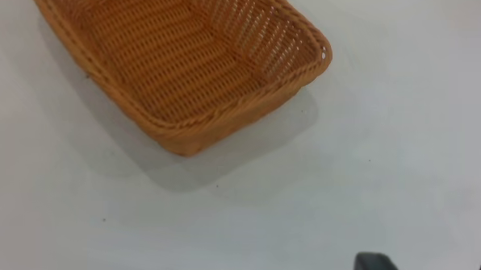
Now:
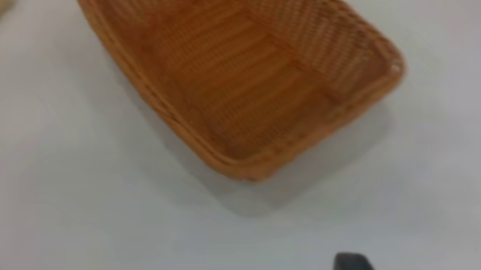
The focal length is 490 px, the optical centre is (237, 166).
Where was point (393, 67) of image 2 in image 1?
[321, 54]
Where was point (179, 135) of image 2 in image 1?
[113, 97]
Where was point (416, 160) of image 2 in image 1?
[338, 149]
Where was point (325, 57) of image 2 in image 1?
[260, 48]
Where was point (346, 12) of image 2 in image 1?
[281, 4]
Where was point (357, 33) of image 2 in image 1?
[290, 24]
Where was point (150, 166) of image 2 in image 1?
[80, 139]
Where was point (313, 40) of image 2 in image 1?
[249, 31]
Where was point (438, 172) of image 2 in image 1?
[357, 161]
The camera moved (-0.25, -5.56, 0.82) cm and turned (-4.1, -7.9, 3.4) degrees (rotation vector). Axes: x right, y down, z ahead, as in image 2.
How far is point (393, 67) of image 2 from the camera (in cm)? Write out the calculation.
Match in image 1: (321, 54)
Lens distortion: small
With the camera's turn undone = (321, 54) rotated by (4.1, 7.9, -3.4) degrees = (387, 5)
Shift in y = 5 − 67 = -62 px
Pixels from centre = 5 − 166 = -161 px
Depth = (focal length × move down − pixels from centre × move ahead) ÷ shift = (490 × (-5.56) − (-161) × 0.82) ÷ (-62) = (-2724.4 − (-132.02)) ÷ (-62) = -2592.38 ÷ (-62) = 41.8 cm
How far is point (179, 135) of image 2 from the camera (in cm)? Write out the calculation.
Match in image 1: (113, 97)
Lens distortion: small
With the camera's turn undone = (113, 97) rotated by (4.1, 7.9, -3.4) degrees = (177, 68)
Shift in y = 68 − 135 = -67 px
Pixels from centre = 68 − 166 = -98 px
Depth = (focal length × move down − pixels from centre × move ahead) ÷ shift = (490 × (-5.56) − (-98) × 0.82) ÷ (-67) = (-2724.4 − (-80.36)) ÷ (-67) = -2644.04 ÷ (-67) = 39.5 cm
